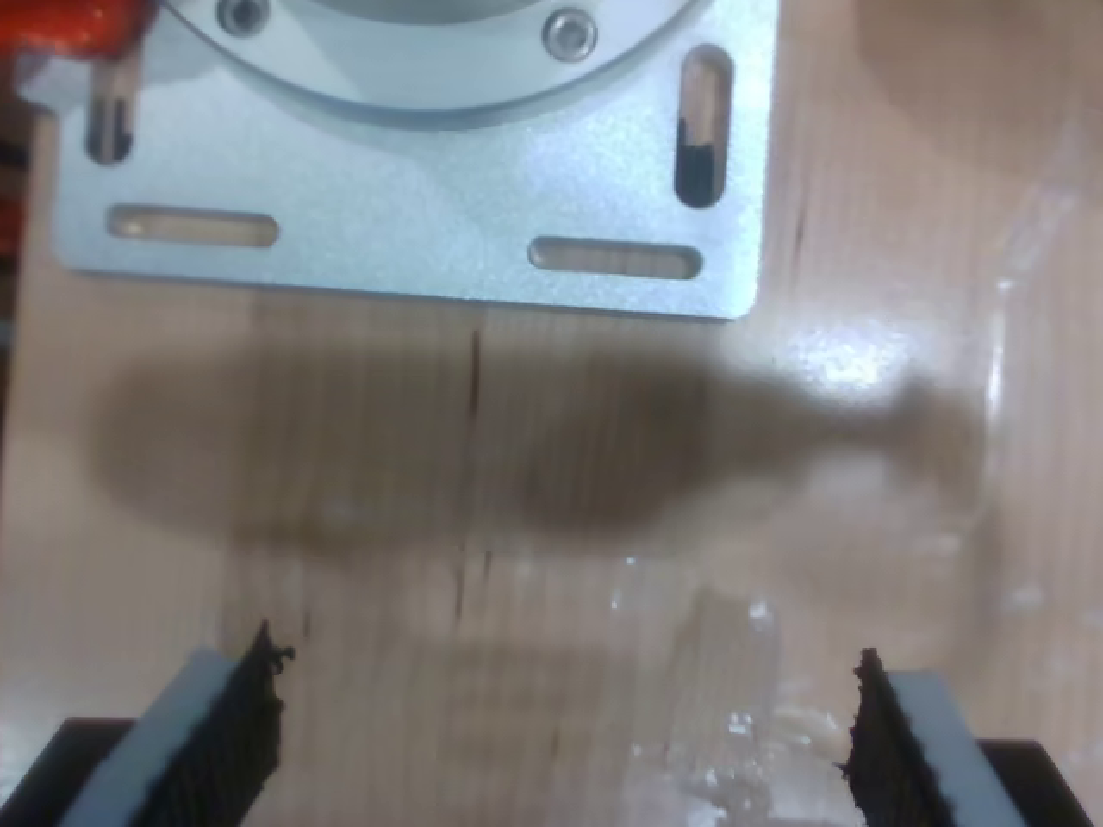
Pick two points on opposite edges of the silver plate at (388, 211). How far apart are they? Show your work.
True span ≈ 13.2 cm
Edge pixels: (59, 159), (766, 159)
Span in the image = 766 - 59 = 707 px
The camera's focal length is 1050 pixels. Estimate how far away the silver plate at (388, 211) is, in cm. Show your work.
Depth = focal length · true span / span in the image = 1050 · 13.2 / 707 = 19.6 cm
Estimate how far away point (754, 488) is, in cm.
19.9
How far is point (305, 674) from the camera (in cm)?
20.2
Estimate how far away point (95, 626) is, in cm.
20.3
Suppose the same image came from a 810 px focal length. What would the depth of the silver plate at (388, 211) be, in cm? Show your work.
Depth = focal length · true span / span in the image = 810 · 13.2 / 707 = 15.1 cm
